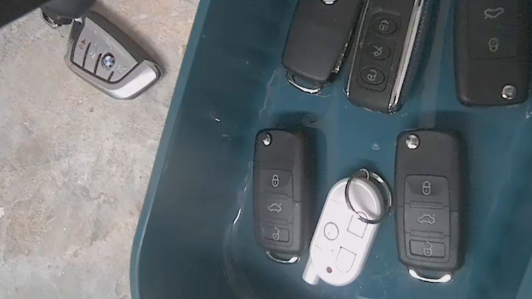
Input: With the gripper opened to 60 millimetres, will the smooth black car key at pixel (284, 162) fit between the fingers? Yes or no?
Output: yes
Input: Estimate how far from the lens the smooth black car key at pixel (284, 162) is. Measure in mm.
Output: 239 millimetres
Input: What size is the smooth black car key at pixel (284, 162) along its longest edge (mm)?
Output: 68 millimetres
